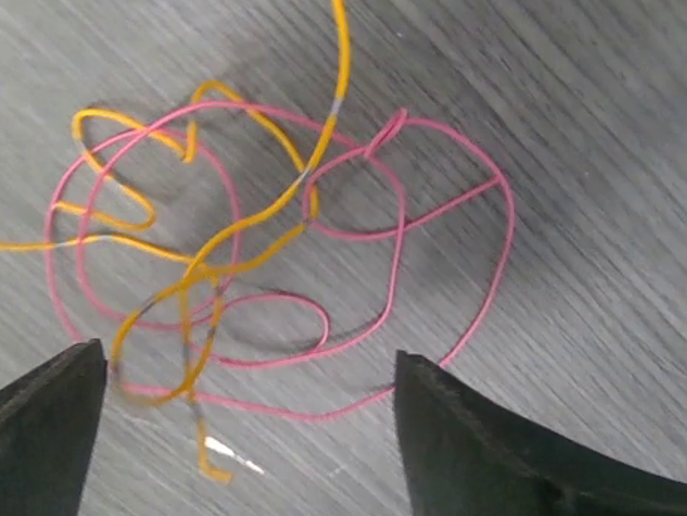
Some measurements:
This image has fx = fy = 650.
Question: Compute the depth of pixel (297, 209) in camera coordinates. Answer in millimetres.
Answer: 167 millimetres.

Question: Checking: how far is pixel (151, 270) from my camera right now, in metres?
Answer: 0.182 metres.

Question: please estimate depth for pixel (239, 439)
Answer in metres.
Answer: 0.212 metres.

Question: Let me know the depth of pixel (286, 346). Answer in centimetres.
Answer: 19.0 centimetres.

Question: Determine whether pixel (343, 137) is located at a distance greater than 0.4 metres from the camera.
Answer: No.

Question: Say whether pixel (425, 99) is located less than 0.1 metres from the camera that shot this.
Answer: No.

